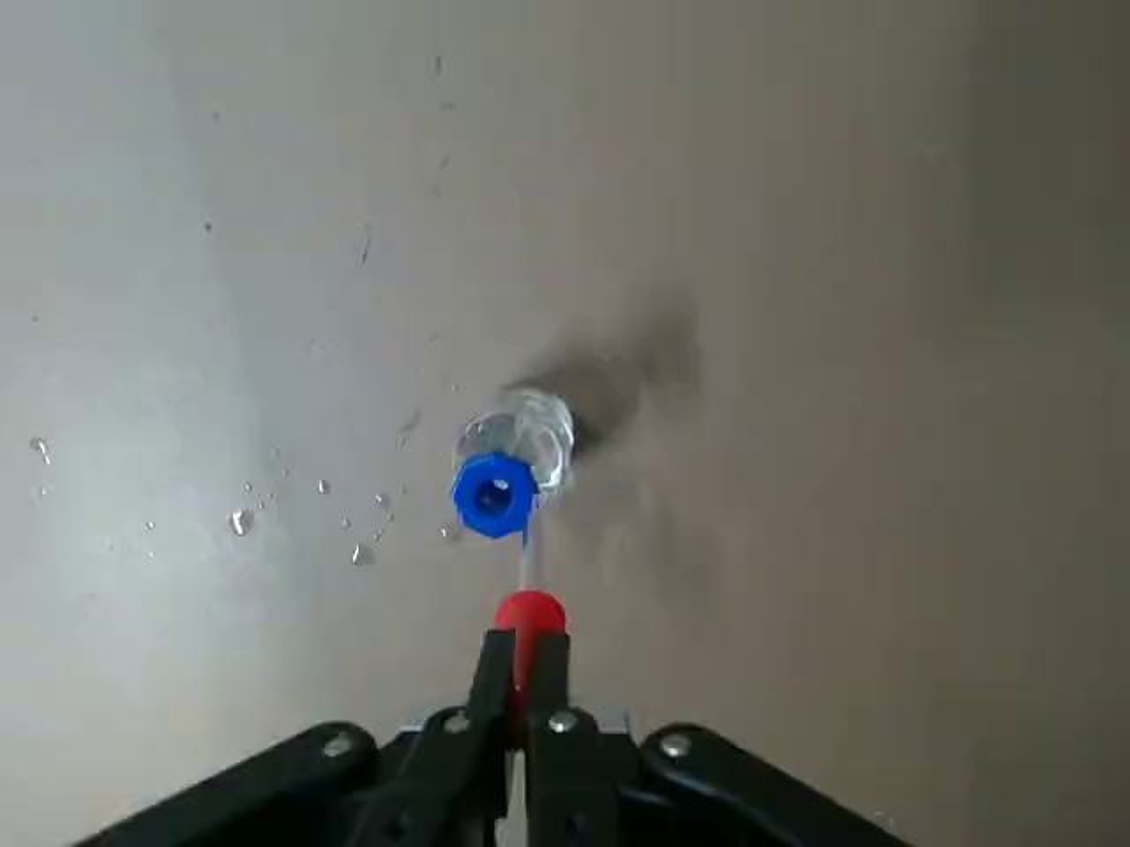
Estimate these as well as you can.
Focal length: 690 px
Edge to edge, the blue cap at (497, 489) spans 1.3 inches.
